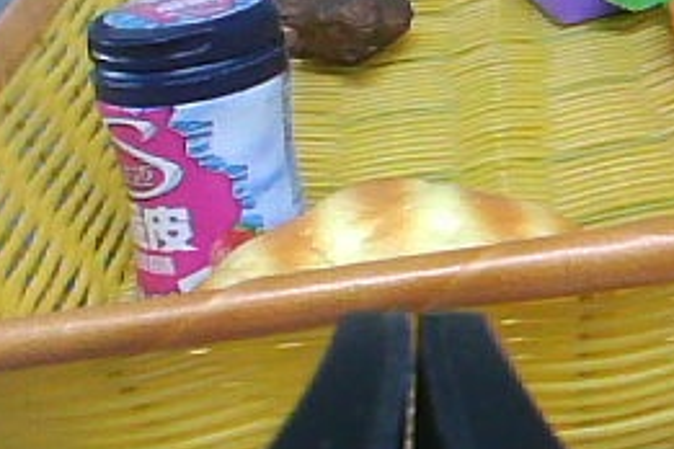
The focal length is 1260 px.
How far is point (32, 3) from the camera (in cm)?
37.2
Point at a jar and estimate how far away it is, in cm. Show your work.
Pixel: (192, 76)
Endpoints: (116, 155), (290, 116)
Size in pixels = √((290 - 116)² + (155 - 116)²) = 178 px
Real size ≈ 4.1 cm
Distance = focal length · real size / size in pixels = 1260 · 4.1 / 178 = 29.0 cm
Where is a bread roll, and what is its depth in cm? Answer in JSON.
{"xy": [380, 218], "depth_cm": 27.6}
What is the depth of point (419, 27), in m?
0.481
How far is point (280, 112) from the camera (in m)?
0.298
